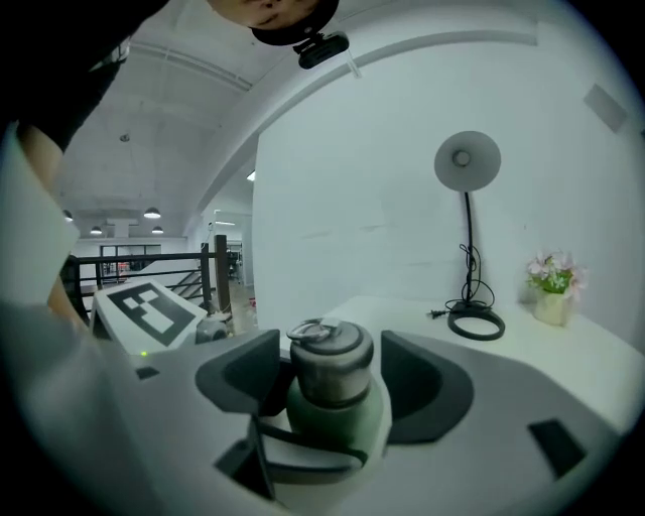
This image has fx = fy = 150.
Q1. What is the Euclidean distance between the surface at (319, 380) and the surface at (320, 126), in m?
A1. 1.091 metres

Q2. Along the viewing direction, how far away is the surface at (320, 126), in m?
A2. 0.746 metres

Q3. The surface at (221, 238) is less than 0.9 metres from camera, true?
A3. nope

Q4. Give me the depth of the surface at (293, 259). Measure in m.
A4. 0.886 metres

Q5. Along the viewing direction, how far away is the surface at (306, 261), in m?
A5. 0.823 metres

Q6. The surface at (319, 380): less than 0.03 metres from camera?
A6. nope

